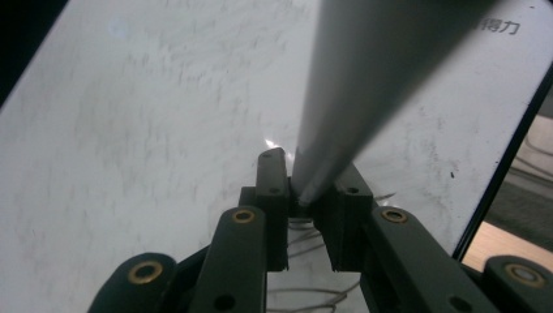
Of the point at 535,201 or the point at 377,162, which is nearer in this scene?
the point at 377,162

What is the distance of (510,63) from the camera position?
0.104 metres

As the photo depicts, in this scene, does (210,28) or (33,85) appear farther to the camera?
(33,85)

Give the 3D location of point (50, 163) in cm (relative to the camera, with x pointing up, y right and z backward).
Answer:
(-0.6, -17.8, -22.1)

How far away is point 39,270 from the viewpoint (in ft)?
0.618

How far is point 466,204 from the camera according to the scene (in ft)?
0.322

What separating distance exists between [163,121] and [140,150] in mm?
24

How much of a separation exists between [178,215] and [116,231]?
0.048 meters

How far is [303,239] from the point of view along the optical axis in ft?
0.342

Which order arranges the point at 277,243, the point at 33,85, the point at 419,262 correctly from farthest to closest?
1. the point at 33,85
2. the point at 277,243
3. the point at 419,262

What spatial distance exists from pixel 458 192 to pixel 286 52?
104 millimetres

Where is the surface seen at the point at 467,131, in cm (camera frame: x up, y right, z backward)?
(0.9, 7.1, -10.4)

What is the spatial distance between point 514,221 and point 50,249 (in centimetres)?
147.1

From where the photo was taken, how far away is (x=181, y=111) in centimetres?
17.3

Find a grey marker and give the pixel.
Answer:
(351, 98)

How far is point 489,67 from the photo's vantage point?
0.107 m

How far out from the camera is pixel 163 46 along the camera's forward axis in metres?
0.200

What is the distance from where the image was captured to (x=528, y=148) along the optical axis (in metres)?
1.365
